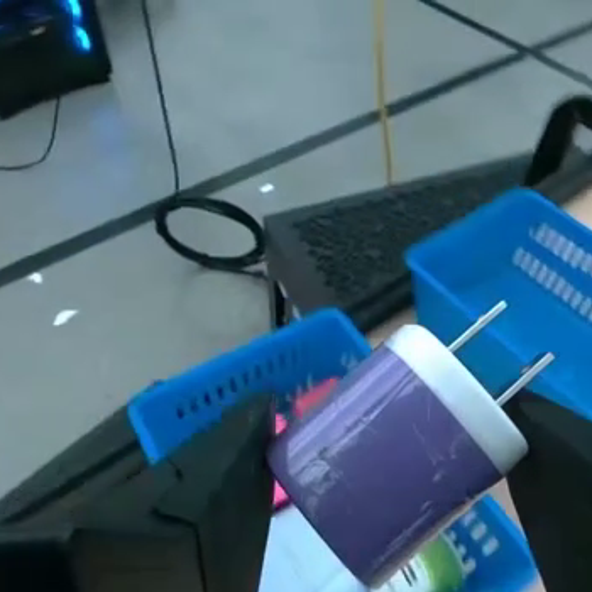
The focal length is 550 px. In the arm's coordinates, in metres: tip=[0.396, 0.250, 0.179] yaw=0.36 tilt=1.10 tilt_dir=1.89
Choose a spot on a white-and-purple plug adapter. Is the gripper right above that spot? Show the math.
White-and-purple plug adapter: pixel (396, 455)
Where the gripper would land: (385, 406)
Gap right in the image ≈ -0.002 m
Gap up in the image ≈ -0.020 m
Image right, in the arm's axes = (cos(yaw), sin(yaw)) = (cos(0.36), sin(0.36)) = (0.936, 0.352)
Image up, in the arm's axes = (-sin(yaw), cos(yaw)) = (-0.352, 0.936)
Move = gap right × image right + gap up × image up = -0.002 × (0.936, 0.352) + (-0.020) × (-0.352, 0.936) = (0.005, -0.019) m
New position = tip + move = (0.396, 0.250) + (0.005, -0.019) = (0.401, 0.231) m
Distance to move = √(0.005² + (-0.019)²) = 0.01965 m
Lined up (within 0.02 m)? 0.01965 < 0.02, so yes
